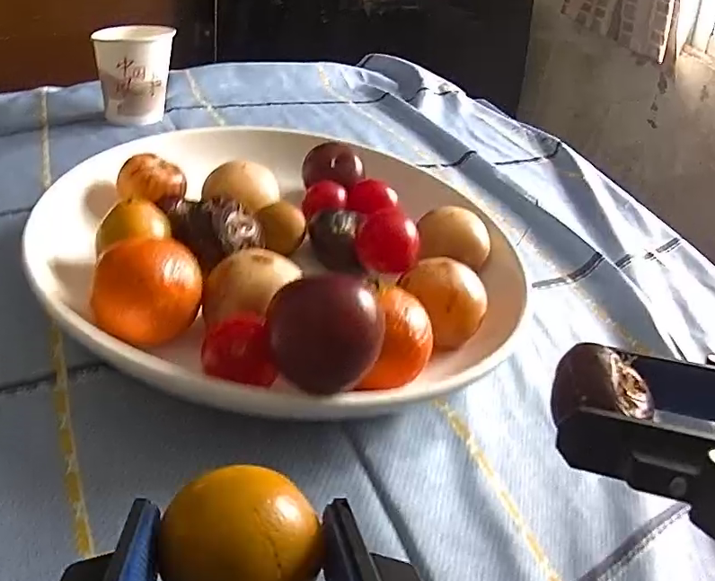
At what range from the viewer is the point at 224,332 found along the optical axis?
18.9cm

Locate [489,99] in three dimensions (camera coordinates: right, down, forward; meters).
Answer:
(0.417, -0.585, 1.593)

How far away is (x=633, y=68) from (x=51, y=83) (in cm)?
151.2

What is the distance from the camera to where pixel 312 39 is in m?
1.249

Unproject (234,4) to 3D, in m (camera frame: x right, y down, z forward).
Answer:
(-0.238, -0.658, 1.114)

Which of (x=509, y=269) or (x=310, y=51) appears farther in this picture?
(x=310, y=51)

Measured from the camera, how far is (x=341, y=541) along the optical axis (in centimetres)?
9.9

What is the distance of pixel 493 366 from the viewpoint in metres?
0.213

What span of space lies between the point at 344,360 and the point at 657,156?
5.100 feet

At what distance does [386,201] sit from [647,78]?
1434mm

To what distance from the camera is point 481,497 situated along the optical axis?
20.3cm

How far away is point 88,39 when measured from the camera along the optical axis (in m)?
1.052

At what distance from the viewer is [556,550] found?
0.626 feet

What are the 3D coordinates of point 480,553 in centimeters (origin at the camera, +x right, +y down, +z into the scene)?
(4.9, 9.3, 18.4)

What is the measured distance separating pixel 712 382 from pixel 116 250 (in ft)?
0.729

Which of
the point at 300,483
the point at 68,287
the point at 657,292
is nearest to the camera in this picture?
the point at 300,483

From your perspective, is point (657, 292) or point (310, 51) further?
point (310, 51)

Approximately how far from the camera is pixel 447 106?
1.985 ft

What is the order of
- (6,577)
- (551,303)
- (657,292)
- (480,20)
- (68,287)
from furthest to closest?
(480,20) > (657,292) > (551,303) > (68,287) > (6,577)

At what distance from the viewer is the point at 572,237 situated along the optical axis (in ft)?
1.269

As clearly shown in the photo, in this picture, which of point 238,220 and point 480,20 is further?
point 480,20

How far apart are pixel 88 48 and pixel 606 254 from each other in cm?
114.3

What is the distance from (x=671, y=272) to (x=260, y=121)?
0.379m
